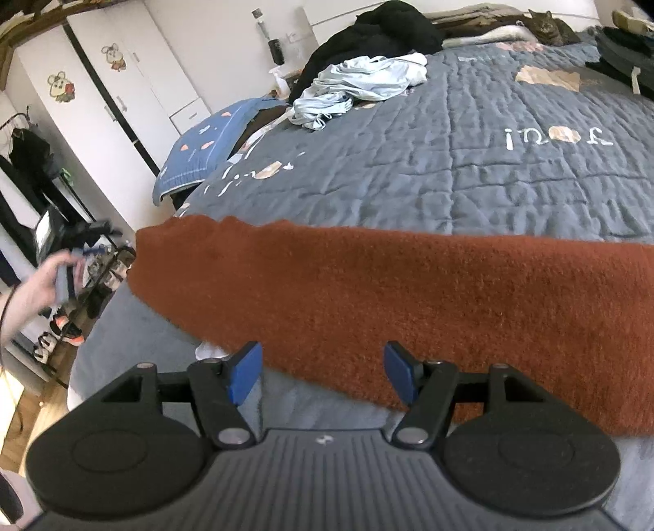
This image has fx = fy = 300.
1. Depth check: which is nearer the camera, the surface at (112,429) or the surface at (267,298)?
surface at (112,429)
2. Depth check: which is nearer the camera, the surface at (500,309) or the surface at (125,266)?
surface at (500,309)
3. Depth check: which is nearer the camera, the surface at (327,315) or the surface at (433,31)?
surface at (327,315)
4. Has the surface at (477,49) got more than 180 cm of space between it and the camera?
no
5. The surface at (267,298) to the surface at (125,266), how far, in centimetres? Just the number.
186.0
